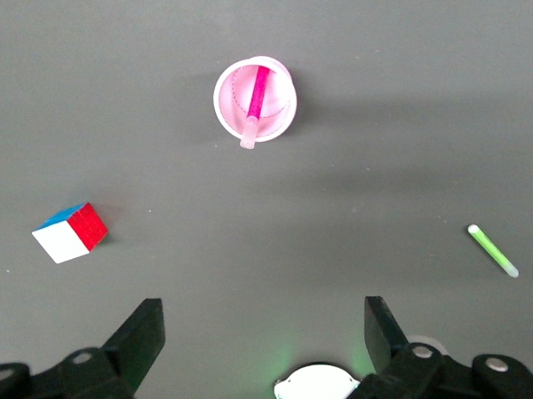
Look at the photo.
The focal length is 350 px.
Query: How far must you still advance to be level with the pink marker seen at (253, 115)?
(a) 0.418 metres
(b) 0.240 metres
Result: (b)
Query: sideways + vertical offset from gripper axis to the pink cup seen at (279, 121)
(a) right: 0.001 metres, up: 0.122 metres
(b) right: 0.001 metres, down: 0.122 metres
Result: (a)
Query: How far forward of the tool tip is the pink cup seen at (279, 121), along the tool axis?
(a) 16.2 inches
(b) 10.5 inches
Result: (b)
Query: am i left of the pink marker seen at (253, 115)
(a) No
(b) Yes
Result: (a)
